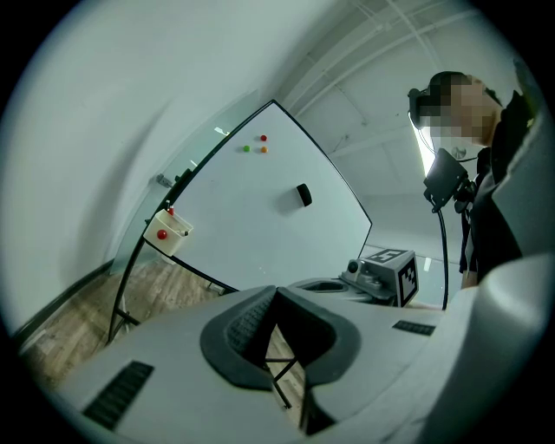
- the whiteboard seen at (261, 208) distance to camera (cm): 56.3
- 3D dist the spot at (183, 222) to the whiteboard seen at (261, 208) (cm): 31.9
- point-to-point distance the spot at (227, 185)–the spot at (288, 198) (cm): 28.1
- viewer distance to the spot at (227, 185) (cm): 49.7
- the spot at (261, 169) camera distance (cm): 55.2
